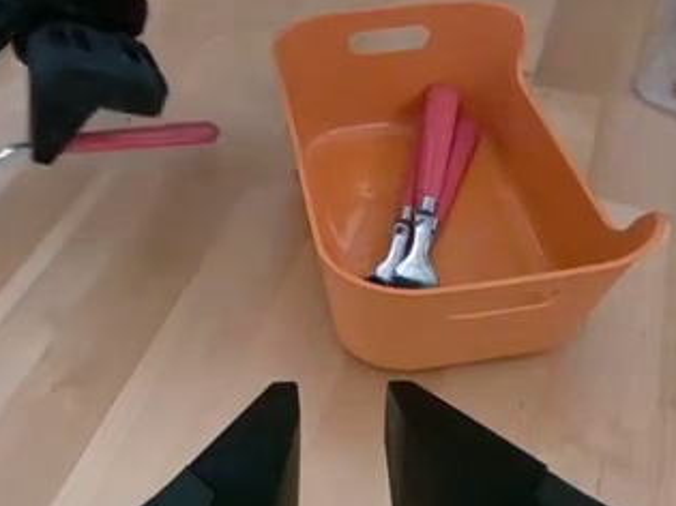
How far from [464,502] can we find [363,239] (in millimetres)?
321

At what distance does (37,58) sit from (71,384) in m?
0.151

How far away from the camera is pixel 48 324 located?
34.6 centimetres

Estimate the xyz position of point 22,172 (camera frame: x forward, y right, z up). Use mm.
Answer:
(424, -199, 51)

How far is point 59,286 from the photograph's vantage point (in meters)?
0.363

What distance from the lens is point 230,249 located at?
0.385m

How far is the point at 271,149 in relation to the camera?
1.459 ft

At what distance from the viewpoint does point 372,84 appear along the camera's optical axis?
0.415m

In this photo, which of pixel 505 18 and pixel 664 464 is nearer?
pixel 664 464

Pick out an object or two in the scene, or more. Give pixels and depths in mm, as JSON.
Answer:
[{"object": "tabletop", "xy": [11, 410], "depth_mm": 312}]

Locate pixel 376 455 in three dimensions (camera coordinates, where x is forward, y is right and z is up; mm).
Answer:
(306, 17, -90)

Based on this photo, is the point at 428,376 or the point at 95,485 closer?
the point at 95,485

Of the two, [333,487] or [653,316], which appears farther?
[653,316]

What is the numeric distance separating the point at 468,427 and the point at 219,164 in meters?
0.365

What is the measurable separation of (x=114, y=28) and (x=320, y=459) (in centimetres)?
22.3

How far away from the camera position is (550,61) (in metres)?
0.516

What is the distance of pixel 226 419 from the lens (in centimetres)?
31.4

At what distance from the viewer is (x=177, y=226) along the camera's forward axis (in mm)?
396
